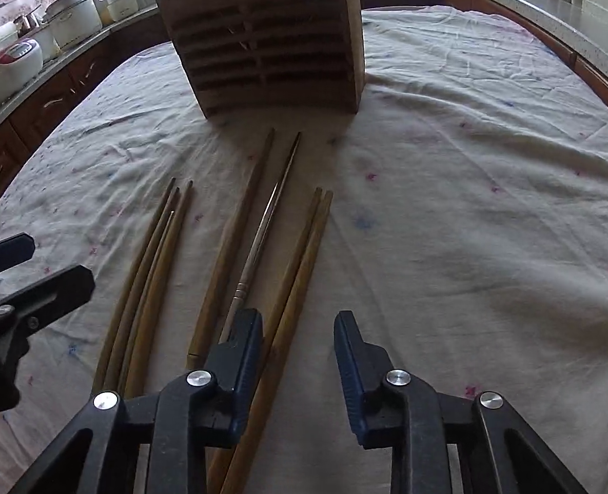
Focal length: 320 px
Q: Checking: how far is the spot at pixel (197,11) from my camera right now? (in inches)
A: 7.0
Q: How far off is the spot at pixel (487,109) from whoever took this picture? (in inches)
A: 8.1
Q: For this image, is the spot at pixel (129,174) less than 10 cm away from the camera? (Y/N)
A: N
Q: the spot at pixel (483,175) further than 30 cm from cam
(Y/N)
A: N
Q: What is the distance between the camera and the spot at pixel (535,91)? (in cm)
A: 22.0
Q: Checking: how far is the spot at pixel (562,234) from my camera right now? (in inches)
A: 5.2
